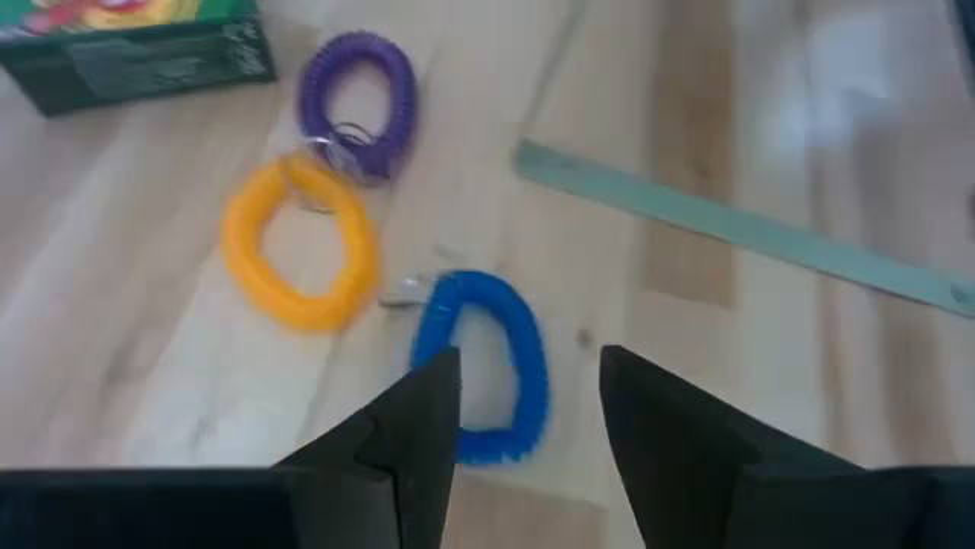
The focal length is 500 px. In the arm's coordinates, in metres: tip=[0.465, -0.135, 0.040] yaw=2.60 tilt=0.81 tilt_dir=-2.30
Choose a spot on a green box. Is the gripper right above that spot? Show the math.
Green box: at (93, 52)
Spot straight below the gripper: (496, 405)
Gap right in the picture ≈ -0.127 m
Gap up in the picture ≈ 0.094 m
Picture right, in the arm's axes = (cos(yaw), sin(yaw)) = (cos(2.60), sin(2.60)) = (-0.857, 0.516)
Picture up, in the arm's axes = (-sin(yaw), cos(yaw)) = (-0.516, -0.857)
Move = gap right * picture right + gap up * picture up = -0.127 * (-0.857, 0.516) + 0.094 * (-0.516, -0.857) = (0.060, -0.146) m
Target = tip + move = (0.465, -0.135) + (0.060, -0.146) = (0.525, -0.281) m
Length of the move = sqrt(0.060^2 + (-0.146)^2) = 0.158 m
Lined up (within 0.02 m)? 0.158 >= 0.02, so no
